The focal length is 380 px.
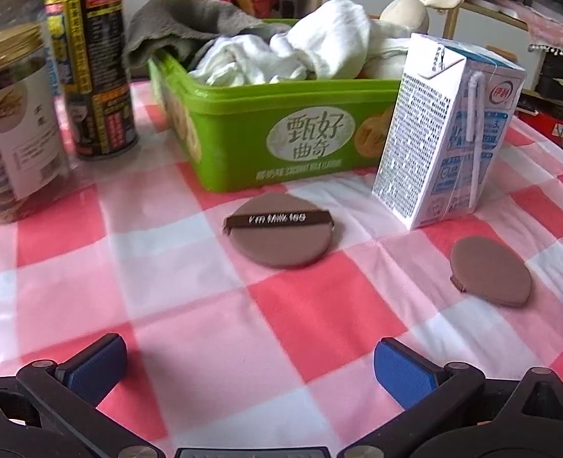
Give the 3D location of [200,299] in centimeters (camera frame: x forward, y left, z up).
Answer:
(16.5, 3.6, -3.1)

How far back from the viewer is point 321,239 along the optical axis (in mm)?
193

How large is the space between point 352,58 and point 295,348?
0.191 m

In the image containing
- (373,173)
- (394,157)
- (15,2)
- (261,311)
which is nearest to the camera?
(261,311)

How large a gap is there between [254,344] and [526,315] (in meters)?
0.144

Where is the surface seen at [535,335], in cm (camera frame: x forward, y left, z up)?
(16.1, -13.2, -5.2)

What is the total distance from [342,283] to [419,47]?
126 mm

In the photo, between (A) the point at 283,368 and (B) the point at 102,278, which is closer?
(A) the point at 283,368

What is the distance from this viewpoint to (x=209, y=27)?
24.1 cm

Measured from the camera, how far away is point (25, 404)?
2.88 inches

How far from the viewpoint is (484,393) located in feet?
0.266

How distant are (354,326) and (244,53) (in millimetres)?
162

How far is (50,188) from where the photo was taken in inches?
8.18

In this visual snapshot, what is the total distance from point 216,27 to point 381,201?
0.164 metres

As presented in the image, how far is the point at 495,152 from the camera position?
20.8 cm

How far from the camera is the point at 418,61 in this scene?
6.94 inches

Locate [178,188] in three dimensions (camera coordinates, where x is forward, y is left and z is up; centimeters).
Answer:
(22.5, 6.1, 2.5)

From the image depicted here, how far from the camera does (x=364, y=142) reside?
0.244 meters

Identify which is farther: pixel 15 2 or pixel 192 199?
pixel 15 2

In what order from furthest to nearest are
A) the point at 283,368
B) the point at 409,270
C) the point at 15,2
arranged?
the point at 15,2 > the point at 409,270 > the point at 283,368

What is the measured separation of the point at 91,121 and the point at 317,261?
0.579 ft

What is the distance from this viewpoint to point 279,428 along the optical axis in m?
0.124
